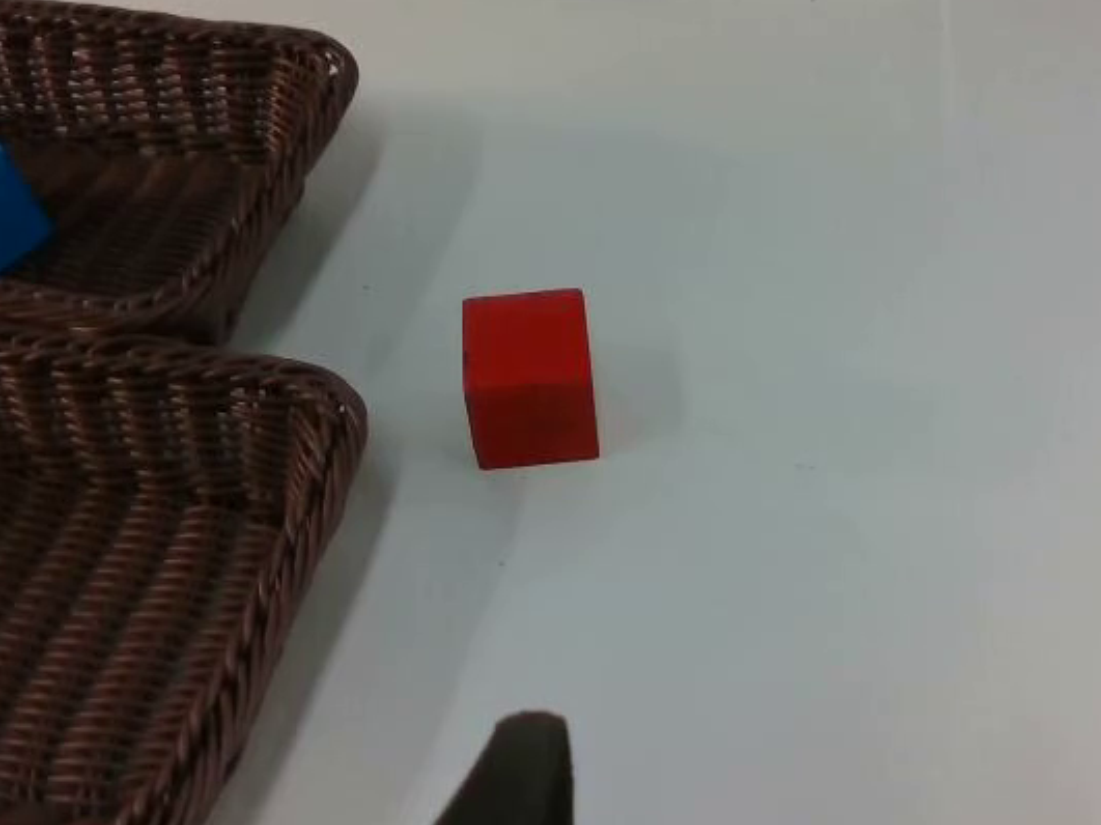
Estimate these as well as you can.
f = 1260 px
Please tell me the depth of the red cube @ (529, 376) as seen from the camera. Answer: 46 centimetres
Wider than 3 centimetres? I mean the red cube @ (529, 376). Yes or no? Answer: Yes
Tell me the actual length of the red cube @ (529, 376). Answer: 7 centimetres
